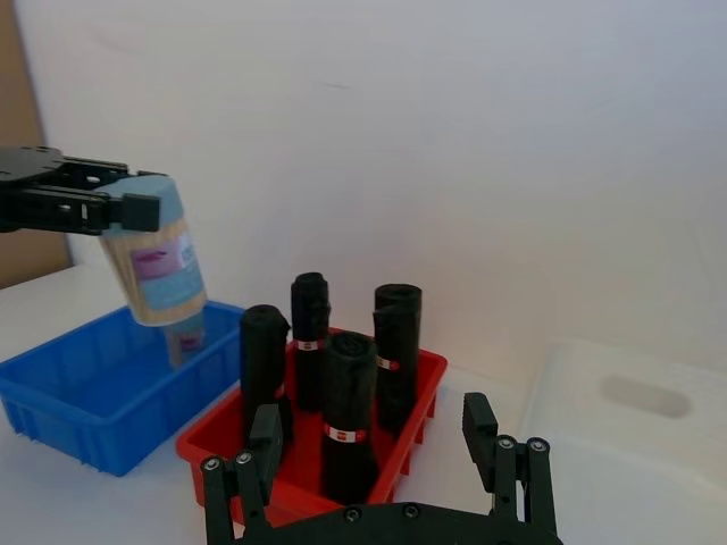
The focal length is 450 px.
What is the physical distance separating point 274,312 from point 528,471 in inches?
10.94

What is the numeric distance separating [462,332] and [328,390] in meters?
0.29

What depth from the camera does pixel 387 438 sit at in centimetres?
47.0

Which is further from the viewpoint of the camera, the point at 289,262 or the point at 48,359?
the point at 289,262

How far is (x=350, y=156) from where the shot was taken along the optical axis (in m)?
0.57

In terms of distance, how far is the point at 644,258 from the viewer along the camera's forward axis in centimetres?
46.3

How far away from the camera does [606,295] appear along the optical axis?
0.49 metres

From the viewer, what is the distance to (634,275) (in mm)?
473

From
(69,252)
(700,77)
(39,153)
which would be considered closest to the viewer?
(39,153)

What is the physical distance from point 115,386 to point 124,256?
1.219 feet

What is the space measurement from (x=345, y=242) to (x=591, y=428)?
0.37 m

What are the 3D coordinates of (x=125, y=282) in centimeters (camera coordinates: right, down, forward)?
(-13.6, 0.5, 25.6)

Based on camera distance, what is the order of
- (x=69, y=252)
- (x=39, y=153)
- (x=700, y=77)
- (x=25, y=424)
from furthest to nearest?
(x=69, y=252), (x=25, y=424), (x=700, y=77), (x=39, y=153)

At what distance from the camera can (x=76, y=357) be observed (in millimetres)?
521

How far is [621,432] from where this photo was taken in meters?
0.45

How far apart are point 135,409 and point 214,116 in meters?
0.42

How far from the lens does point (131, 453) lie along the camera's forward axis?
419mm

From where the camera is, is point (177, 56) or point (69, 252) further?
point (69, 252)

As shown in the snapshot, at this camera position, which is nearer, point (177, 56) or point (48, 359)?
point (48, 359)

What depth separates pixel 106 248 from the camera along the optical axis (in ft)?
0.80

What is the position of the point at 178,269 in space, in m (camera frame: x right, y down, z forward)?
(-0.108, -0.002, 0.264)

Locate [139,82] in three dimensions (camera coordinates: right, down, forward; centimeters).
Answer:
(-33.8, -29.0, 67.3)

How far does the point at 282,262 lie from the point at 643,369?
47.7 cm
